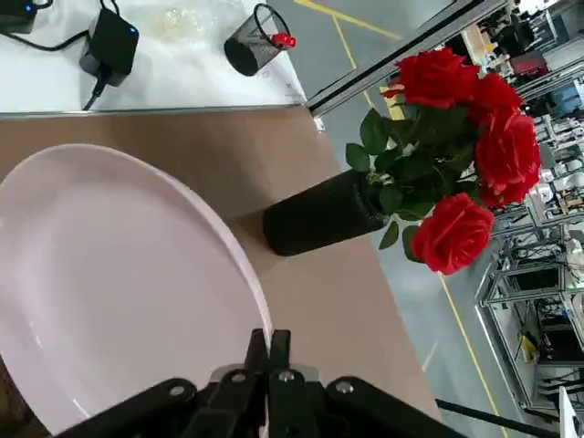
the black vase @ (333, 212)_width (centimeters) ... 8.9
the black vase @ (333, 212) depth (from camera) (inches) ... 19.6
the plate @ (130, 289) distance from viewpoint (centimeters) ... 18.7
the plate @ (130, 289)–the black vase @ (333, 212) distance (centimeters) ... 34.5
